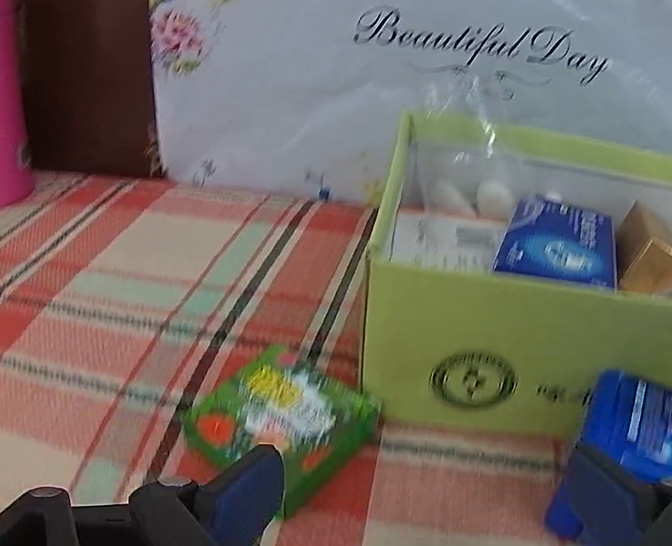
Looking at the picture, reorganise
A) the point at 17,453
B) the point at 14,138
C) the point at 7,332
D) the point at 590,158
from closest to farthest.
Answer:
the point at 17,453, the point at 7,332, the point at 590,158, the point at 14,138

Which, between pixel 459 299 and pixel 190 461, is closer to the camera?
pixel 459 299

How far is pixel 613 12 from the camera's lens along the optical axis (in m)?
0.34

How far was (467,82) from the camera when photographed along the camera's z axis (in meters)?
0.39

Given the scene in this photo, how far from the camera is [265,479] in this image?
0.12m

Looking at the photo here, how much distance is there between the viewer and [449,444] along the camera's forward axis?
0.827 feet

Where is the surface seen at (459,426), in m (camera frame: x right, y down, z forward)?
(0.054, 0.069, 0.256)

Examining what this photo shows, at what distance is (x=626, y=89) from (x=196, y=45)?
0.31m

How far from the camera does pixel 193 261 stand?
1.200 ft

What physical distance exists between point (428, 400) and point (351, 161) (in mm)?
239

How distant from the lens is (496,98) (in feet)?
1.29

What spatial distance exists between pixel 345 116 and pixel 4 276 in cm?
26.2

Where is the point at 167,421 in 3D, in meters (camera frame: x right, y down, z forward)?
(-0.079, 0.066, 0.259)

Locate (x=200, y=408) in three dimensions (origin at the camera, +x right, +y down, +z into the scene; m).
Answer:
(-0.058, 0.056, 0.243)

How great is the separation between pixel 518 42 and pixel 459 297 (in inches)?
9.36

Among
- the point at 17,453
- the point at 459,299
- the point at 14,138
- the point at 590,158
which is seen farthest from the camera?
the point at 14,138

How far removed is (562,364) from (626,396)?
1.20 inches

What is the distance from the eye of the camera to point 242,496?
0.11 meters

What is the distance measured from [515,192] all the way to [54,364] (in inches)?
11.06

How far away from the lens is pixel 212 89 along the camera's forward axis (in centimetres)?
43.0

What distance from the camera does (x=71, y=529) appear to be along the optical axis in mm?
80

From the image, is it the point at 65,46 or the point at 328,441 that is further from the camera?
the point at 65,46

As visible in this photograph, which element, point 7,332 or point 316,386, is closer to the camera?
point 316,386
